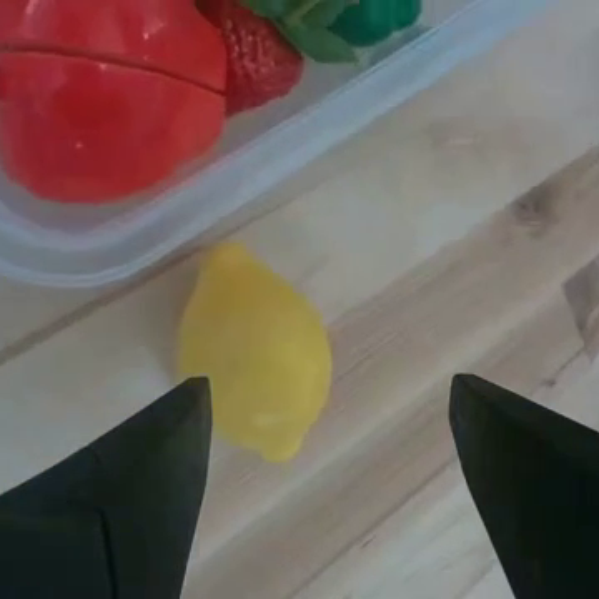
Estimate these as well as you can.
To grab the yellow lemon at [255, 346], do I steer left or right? left
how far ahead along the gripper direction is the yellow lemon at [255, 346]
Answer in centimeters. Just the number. 3.1
